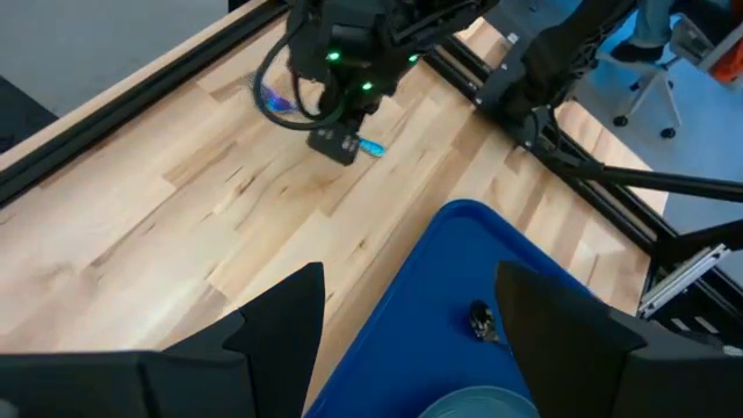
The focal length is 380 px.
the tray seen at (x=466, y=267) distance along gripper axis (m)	0.366
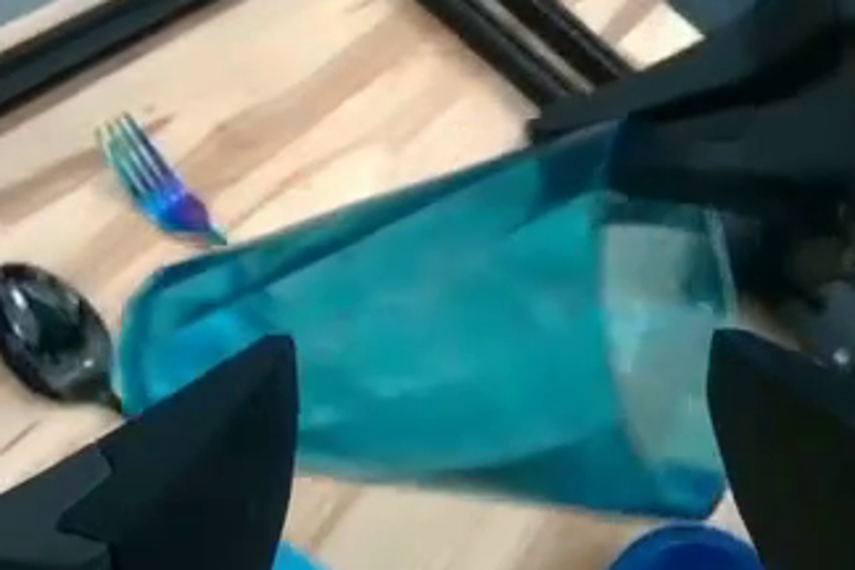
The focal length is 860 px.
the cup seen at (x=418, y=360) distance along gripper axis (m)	0.054
